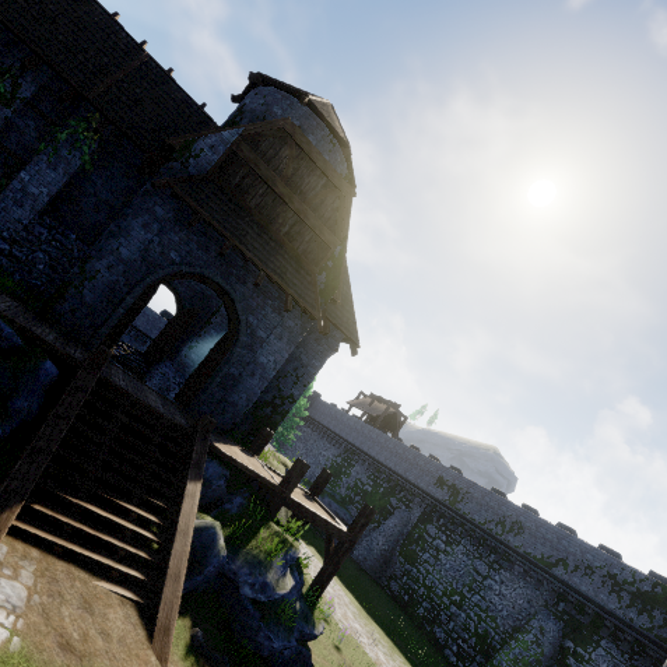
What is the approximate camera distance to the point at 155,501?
8.66 m

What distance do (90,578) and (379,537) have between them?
31.5 metres

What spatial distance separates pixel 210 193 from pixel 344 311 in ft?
26.0

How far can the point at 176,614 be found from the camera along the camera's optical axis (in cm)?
722

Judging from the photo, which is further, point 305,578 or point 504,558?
point 504,558

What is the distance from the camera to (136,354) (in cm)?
2299

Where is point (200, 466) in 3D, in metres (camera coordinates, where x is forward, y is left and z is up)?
(10.08, 3.08, -3.08)

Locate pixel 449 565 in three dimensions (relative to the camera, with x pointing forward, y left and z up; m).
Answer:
(30.65, -8.06, -16.26)

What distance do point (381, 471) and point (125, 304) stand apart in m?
33.4

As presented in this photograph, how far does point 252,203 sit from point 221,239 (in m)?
1.50

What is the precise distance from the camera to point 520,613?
2572 cm

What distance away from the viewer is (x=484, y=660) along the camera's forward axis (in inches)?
999

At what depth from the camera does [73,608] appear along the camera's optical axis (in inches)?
235

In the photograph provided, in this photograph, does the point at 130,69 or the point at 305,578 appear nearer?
the point at 305,578

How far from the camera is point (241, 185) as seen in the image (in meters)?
13.6

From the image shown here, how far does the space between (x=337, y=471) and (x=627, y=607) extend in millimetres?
27511

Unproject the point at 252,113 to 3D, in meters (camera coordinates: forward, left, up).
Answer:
(17.75, 3.18, 8.46)

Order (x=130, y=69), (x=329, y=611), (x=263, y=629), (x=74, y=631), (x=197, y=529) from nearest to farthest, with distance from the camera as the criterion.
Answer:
(x=74, y=631) < (x=197, y=529) < (x=263, y=629) < (x=130, y=69) < (x=329, y=611)

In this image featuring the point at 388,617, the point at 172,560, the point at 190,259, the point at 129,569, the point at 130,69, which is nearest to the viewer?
the point at 129,569

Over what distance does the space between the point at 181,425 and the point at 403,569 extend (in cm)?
2853

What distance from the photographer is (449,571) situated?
3039 centimetres

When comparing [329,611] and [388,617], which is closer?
[329,611]

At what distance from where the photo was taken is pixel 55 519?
6.94m
